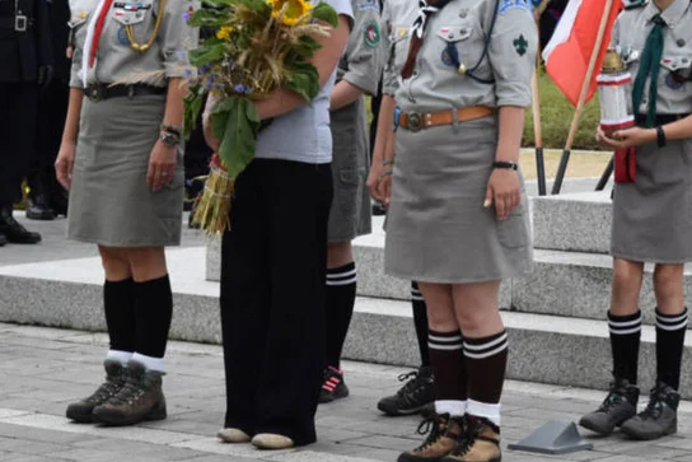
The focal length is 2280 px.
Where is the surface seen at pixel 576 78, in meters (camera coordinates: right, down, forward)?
(1.17, -0.77, 11.53)

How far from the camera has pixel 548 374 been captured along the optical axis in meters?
9.40

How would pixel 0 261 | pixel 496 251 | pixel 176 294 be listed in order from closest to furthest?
1. pixel 496 251
2. pixel 176 294
3. pixel 0 261

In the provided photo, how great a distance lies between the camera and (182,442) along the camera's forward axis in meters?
8.20

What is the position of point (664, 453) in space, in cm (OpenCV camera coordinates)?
(111, 77, 790)

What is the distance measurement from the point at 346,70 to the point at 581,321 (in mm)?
1717

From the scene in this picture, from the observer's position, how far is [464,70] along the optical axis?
7.48 m

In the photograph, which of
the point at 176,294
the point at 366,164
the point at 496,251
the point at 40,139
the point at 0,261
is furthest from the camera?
the point at 40,139

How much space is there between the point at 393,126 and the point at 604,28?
11.5 feet

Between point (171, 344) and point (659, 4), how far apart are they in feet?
11.2

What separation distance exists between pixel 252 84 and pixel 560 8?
70.1 feet

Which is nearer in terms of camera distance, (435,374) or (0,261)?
(435,374)

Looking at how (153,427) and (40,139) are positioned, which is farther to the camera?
(40,139)

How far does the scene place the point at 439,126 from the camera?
755 centimetres

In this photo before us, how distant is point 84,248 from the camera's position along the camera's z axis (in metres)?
14.2

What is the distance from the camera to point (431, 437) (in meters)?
7.67

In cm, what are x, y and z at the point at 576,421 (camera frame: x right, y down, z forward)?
(86, 71, 845)

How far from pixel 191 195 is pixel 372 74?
293 inches

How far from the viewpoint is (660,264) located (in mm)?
8185

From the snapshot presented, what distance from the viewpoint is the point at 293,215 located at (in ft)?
26.3

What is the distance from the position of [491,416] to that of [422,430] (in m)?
0.46

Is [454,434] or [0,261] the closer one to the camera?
[454,434]

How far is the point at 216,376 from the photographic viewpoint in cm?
970
